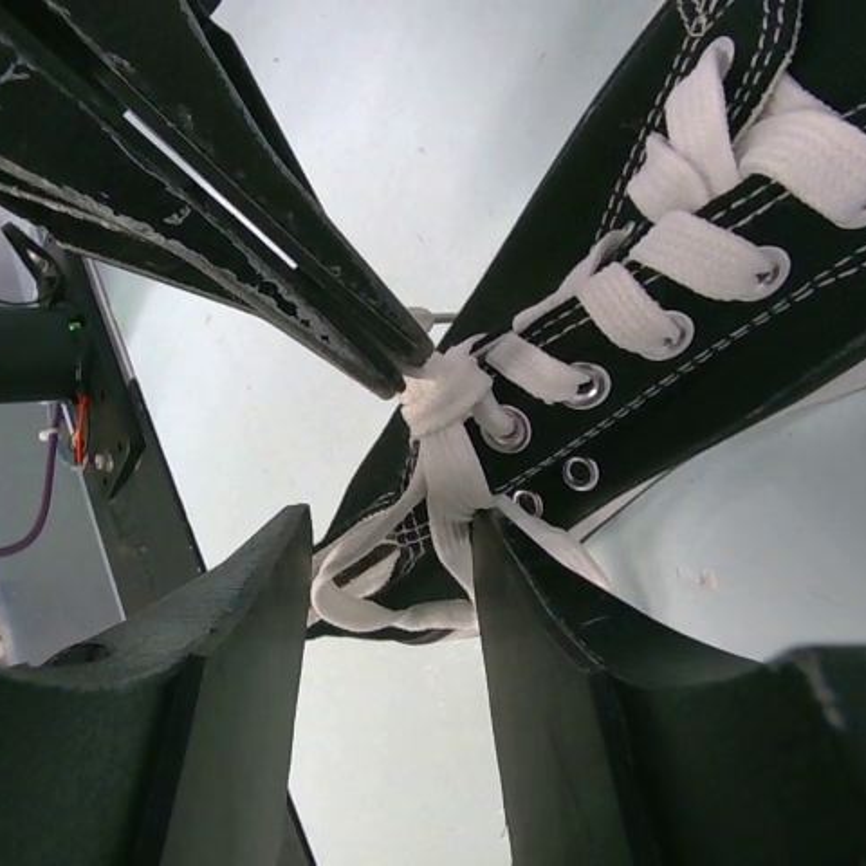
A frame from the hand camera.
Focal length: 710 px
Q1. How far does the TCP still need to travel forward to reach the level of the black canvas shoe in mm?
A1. 12 millimeters

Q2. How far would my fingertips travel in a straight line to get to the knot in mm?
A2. 33 millimeters

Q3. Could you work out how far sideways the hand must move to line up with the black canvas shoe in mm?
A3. 54 millimeters to the right

